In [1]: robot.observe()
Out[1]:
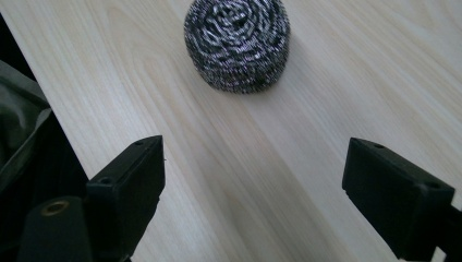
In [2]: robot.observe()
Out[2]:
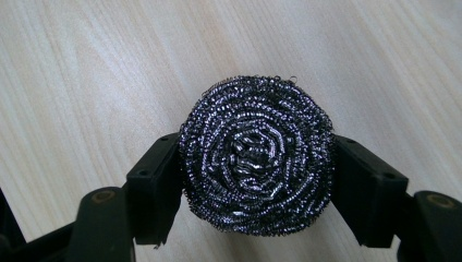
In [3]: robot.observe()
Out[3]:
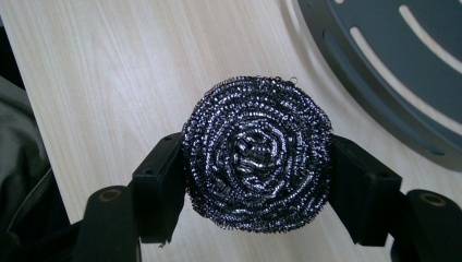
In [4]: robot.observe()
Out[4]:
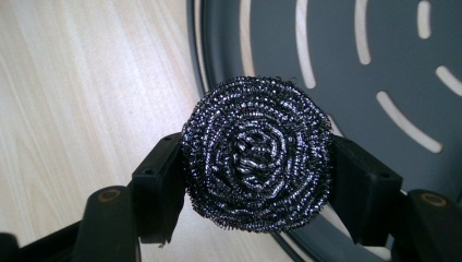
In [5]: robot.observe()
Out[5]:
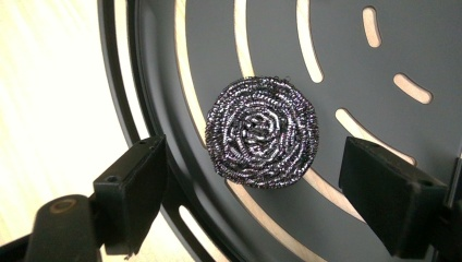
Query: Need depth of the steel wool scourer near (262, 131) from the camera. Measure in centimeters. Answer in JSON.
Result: {"result_cm": 11.5}
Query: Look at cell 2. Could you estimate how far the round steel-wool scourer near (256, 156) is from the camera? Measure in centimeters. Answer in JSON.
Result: {"result_cm": 6.9}
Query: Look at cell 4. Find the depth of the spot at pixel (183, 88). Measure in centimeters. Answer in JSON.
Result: {"result_cm": 18.0}
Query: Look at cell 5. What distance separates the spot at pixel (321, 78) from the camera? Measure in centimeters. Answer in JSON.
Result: {"result_cm": 15.1}
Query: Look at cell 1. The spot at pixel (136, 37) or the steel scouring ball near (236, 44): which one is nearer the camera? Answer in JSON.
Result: {"result": "steel scouring ball near (236, 44)"}
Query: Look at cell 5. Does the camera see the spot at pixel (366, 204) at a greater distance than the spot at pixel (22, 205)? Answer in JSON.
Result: {"result": false}
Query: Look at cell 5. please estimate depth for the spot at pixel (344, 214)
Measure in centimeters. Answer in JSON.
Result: {"result_cm": 15.0}
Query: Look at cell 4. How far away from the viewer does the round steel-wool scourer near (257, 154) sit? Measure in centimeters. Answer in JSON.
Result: {"result_cm": 6.9}
